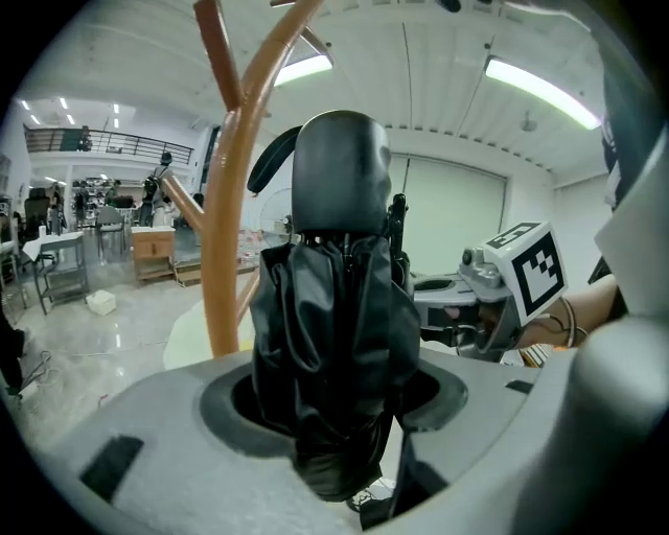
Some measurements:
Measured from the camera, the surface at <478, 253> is 0.15 m away.
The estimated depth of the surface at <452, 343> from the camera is 0.17 m.
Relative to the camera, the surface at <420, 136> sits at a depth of 1.97 m.
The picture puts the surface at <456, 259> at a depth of 2.35 m.
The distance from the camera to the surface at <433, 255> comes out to 2.51 m.
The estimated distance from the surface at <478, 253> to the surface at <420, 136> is 3.06 m.
